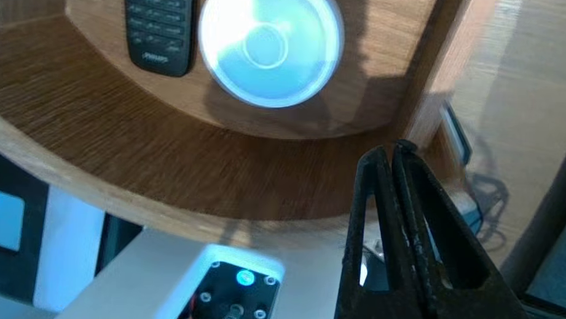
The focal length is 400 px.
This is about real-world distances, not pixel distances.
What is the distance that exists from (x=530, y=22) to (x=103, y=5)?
61.4 centimetres

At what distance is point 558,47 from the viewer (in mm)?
594

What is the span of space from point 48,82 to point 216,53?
0.12 m

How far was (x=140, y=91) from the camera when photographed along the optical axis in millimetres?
320

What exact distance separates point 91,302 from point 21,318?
0.26 m

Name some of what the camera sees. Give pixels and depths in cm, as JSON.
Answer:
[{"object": "white dish", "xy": [272, 36], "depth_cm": 22.1}, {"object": "drawer", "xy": [109, 169], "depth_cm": 24.6}]

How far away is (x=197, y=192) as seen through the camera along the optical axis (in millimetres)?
251

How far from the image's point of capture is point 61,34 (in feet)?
0.98

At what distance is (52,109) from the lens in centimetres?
25.7

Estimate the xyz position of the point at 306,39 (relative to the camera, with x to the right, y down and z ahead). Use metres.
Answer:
(0.014, -0.067, 0.218)

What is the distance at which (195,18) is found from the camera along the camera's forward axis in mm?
281

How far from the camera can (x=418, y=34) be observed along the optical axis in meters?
0.26

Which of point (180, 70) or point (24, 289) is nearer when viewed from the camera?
point (180, 70)

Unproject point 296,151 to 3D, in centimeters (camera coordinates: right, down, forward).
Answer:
(1.1, -0.6, 29.7)

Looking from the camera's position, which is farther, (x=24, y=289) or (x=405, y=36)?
(x=24, y=289)

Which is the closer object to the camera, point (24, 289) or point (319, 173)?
point (319, 173)

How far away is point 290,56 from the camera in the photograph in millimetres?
224

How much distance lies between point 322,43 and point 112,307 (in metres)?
0.19
